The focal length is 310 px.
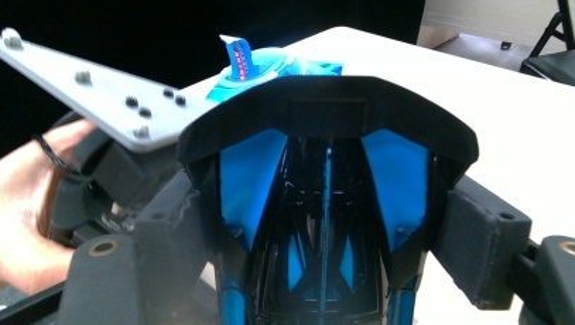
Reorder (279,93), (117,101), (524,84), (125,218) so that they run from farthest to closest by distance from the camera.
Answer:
(524,84)
(125,218)
(117,101)
(279,93)

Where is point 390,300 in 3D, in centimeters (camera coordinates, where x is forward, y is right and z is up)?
(8.0, 2.7, -3.6)

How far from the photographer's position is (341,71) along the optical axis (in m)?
0.427

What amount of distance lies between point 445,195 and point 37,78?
14.0cm

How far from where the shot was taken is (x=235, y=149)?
7.1cm

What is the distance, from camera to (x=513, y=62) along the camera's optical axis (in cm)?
157.8

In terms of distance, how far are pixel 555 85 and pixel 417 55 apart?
0.189m

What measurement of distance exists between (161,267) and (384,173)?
0.053 m

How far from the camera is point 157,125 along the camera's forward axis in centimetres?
11.9

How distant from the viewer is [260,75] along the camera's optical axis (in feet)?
1.147

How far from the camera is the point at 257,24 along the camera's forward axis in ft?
2.768

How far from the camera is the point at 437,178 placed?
0.074 metres

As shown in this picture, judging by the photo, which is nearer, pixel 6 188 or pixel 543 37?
pixel 6 188

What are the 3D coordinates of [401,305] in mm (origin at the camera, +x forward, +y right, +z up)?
(79, 30, -37)

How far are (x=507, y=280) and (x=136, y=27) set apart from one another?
75.3 centimetres

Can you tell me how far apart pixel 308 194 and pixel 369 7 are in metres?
1.224

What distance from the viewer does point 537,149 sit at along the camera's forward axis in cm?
30.9

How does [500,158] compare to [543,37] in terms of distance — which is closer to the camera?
[500,158]

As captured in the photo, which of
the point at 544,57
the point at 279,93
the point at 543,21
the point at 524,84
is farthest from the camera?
the point at 543,21

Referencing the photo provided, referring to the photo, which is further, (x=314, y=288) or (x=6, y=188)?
(x=6, y=188)

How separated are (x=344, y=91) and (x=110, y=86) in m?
0.103

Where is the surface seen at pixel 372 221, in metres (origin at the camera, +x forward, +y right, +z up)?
(0.078, 0.022, -0.015)

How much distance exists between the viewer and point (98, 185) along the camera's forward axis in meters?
0.145
